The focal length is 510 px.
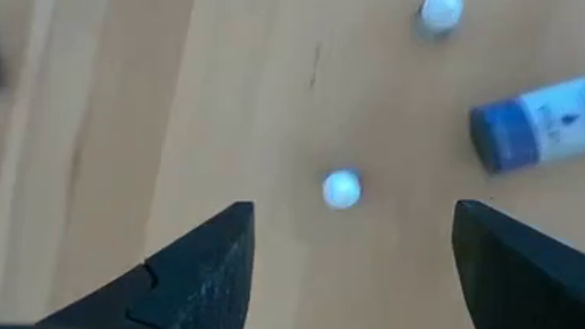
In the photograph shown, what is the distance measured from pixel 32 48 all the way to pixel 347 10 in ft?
0.60

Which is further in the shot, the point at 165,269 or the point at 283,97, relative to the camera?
the point at 283,97

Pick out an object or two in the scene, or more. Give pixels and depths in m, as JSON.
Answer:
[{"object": "white-capped bottle", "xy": [339, 189], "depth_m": 0.253}]

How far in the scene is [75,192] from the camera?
0.30m

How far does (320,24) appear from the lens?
10.76 inches

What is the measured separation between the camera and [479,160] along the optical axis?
0.888ft

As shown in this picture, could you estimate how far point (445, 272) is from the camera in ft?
0.92

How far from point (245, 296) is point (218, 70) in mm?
200

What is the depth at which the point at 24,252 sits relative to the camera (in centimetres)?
30.4

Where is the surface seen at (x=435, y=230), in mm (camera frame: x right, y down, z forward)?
(77, 35, 278)

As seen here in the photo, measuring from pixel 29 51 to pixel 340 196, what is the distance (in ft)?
0.65

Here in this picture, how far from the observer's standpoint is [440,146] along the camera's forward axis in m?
0.27

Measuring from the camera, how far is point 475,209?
10.0cm

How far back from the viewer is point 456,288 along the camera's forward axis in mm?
281

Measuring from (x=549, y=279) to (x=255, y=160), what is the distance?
22.2 cm

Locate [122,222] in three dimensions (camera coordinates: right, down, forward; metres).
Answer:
(-0.098, 0.033, 0.296)

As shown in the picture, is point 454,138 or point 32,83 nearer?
point 454,138

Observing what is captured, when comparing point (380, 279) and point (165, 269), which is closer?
point (165, 269)
